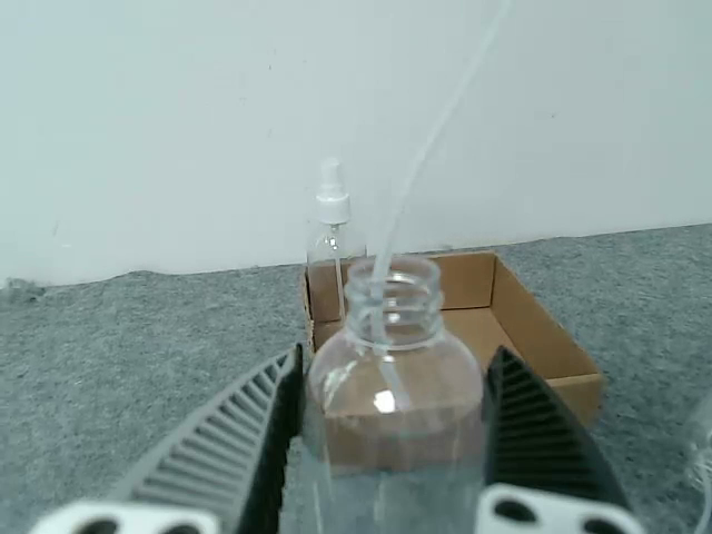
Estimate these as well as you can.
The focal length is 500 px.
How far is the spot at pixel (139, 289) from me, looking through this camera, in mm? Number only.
559
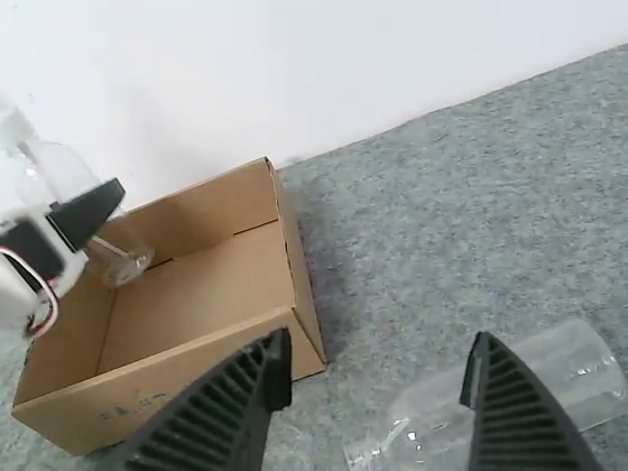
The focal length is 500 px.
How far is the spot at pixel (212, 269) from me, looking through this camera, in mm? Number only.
456
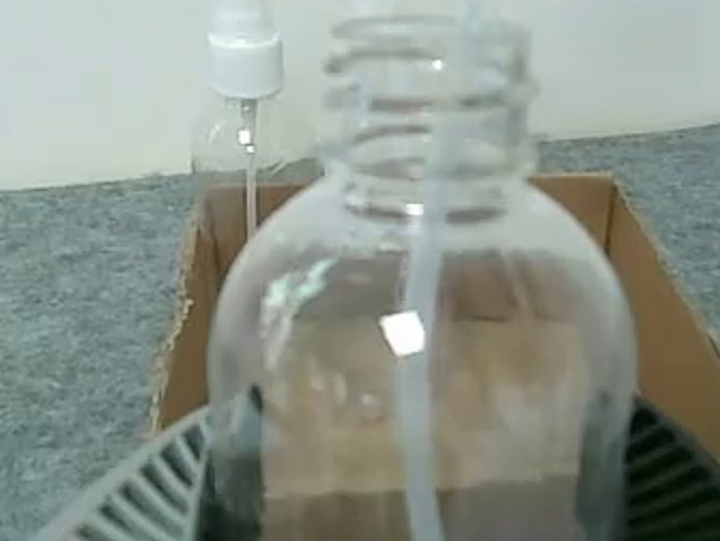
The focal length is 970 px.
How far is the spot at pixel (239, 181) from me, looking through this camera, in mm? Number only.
381
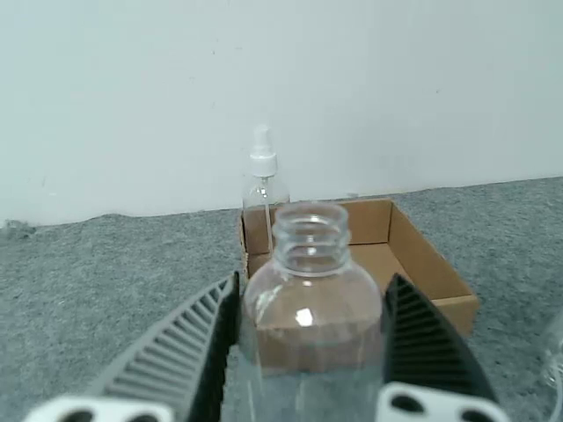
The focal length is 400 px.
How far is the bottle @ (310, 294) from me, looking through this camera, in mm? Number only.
110
